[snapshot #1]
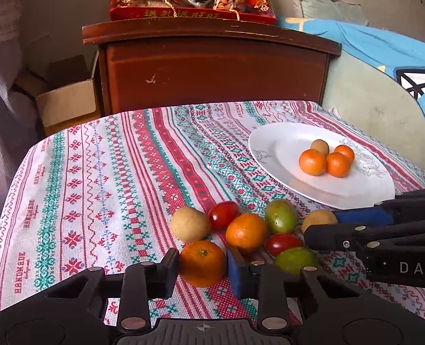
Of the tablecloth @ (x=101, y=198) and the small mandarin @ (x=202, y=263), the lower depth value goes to the small mandarin.
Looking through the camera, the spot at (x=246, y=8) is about 50.0 cm away.
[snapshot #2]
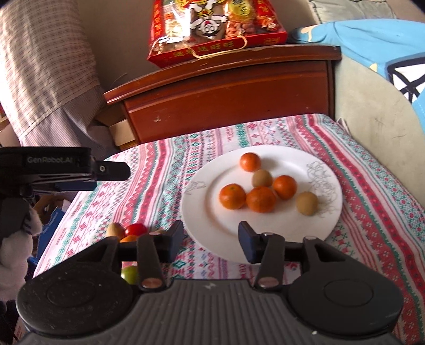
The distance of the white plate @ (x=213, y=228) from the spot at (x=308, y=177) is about 14.4 cm.
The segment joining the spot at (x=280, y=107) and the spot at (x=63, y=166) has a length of 37.8 cm.
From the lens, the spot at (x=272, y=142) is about 34.2 cm away.
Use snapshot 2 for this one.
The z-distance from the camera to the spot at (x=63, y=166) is 10.4 cm.
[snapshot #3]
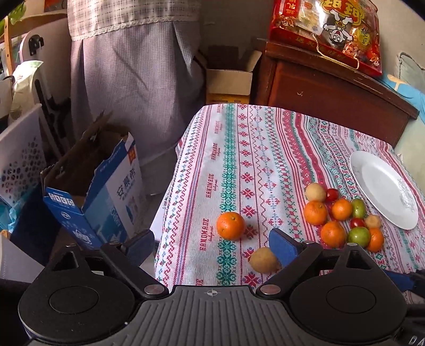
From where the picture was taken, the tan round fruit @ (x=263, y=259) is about 16.8 cm away.
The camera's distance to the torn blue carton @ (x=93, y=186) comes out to 31.7 cm.
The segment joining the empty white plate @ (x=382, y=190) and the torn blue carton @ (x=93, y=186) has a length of 55.1 cm.
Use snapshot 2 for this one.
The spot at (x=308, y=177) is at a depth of 24.4 cm.
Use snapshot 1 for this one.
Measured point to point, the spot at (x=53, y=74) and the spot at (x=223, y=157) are 63.7 cm apart.
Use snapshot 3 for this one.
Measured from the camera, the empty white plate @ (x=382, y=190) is 28.0 cm away.
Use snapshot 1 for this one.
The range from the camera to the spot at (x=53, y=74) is 57.0 cm.
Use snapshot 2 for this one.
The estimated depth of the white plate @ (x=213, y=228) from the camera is 21.8 cm.
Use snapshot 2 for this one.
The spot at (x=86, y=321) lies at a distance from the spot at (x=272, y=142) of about 35.7 cm.
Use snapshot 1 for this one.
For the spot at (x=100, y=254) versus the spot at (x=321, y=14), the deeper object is the spot at (x=321, y=14).
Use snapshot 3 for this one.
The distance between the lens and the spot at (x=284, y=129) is 37.9 cm.
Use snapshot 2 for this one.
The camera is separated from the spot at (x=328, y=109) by 35.6 cm.
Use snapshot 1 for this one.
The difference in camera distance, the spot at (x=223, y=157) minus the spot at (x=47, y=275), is 14.7 cm.
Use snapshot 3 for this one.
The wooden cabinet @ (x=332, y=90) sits 35.2 cm from the camera.
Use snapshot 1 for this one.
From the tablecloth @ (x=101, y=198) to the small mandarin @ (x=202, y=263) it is 13.5 cm.
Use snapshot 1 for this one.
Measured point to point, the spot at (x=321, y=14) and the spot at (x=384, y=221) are 72.7 cm apart.
